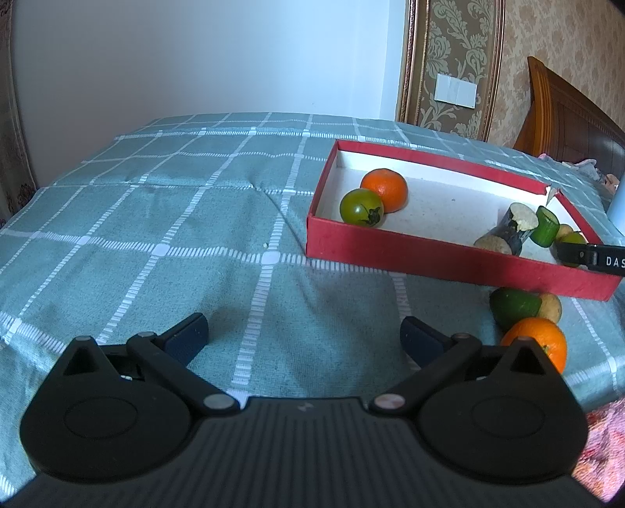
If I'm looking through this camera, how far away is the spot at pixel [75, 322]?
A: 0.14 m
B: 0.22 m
A
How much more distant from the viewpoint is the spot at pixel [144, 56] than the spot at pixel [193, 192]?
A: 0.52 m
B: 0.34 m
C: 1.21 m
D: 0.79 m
B
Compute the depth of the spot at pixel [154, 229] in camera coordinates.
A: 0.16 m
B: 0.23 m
B
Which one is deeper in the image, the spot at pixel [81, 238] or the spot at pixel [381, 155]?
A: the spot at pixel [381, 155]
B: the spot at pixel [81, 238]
A
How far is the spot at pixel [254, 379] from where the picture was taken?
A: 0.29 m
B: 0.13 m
B
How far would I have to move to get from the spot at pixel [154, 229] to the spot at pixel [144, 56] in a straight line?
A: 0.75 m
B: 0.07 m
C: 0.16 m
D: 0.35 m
A
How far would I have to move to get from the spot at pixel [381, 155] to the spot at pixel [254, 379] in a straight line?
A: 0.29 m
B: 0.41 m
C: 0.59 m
A
